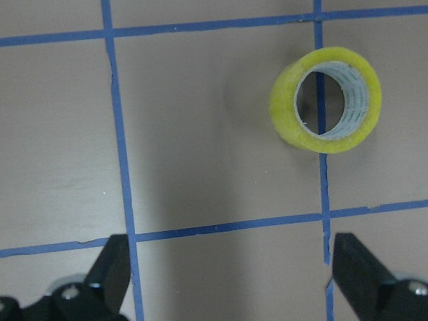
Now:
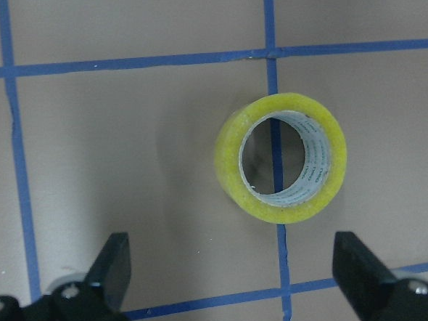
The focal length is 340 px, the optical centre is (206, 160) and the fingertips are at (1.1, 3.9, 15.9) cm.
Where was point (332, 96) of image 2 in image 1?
[368, 54]
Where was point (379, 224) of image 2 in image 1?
[405, 162]
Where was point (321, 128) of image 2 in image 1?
[360, 76]
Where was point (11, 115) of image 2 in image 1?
[111, 69]
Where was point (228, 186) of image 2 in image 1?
[283, 124]
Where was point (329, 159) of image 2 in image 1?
[367, 102]
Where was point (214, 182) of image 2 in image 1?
[269, 124]
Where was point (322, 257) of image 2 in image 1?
[357, 189]
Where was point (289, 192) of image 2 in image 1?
[332, 132]
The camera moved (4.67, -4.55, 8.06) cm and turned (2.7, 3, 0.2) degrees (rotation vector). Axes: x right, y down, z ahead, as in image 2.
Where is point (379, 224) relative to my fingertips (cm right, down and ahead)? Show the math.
Match in image 1: (405, 162)
Lens distortion: small
With the camera's turn undone = (405, 162) rotated by (-2.7, -3, -0.2) degrees = (382, 177)
Parallax in y = 177 - 224 = -47 px
Pixels from centre = 177 - 160 = 17 px
Depth = (focal length · move down - pixels from centre · move ahead) / parallax = (340 · (-4.55) - 17 · 8.06) / (-47) = (-1547 - 137.02) / (-47) = -1684.02 / (-47) = 35.8 cm
Right of the camera = (x - centre x) · depth / focal length = (379 - 206) · 35.8 / 340 = 18.2 cm
Down from the camera = (y - centre y) · depth / focal length = (224 - 160) · 35.8 / 340 = 6.7 cm
Offset = (right, down, depth) - fingertips = (18.2, 6.7, 35.8) - (1.1, 3.9, 15.9) = (17.1, 2.8, 19.9) cm
Is that point where the fingertips would close? no
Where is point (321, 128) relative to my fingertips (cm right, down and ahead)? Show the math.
Match in image 1: (360, 76)
Lens distortion: small
With the camera's turn undone = (360, 76) rotated by (-2.7, -3, -0.2) degrees = (337, 94)
Parallax in y = 94 - 128 = -34 px
Pixels from centre = 94 - 160 = -66 px
Depth = (focal length · move down - pixels from centre · move ahead) / parallax = (340 · (-4.55) - (-66) · 8.06) / (-34) = (-1547 - (-531.96)) / (-34) = -1015.04 / (-34) = 29.9 cm
Right of the camera = (x - centre x) · depth / focal length = (321 - 206) · 29.9 / 340 = 10.1 cm
Down from the camera = (y - centre y) · depth / focal length = (128 - 160) · 29.9 / 340 = -2.8 cm
Offset = (right, down, depth) - fingertips = (10.1, -2.8, 29.9) - (1.1, 3.9, 15.9) = (9.0, -6.7, 14.0) cm
Is that point where the fingertips would close? no
